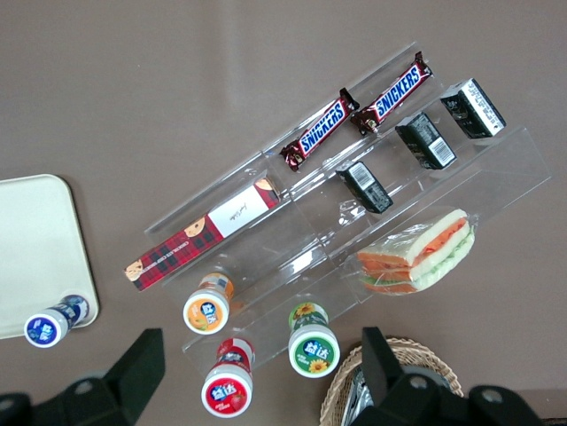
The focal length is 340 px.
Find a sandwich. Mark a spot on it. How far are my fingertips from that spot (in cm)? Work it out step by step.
Where the fingertips would meet: at (265, 331), depth: about 15.5 cm
Sandwich: at (408, 261), depth: about 33.0 cm
Ahead = object depth - fingertip depth = 33.0 - 15.5 = 17.5 cm
Right of the fingertips: about 12.7 cm
Down from the fingertips: about -0.7 cm
Distance = sqrt(ahead^2 + right^2 + down^2) = sqrt(17.5^2 + 12.7^2 + (-0.7)^2) = 21.6 cm
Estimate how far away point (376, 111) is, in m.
0.509
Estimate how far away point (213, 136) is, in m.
0.556
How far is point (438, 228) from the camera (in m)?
0.381
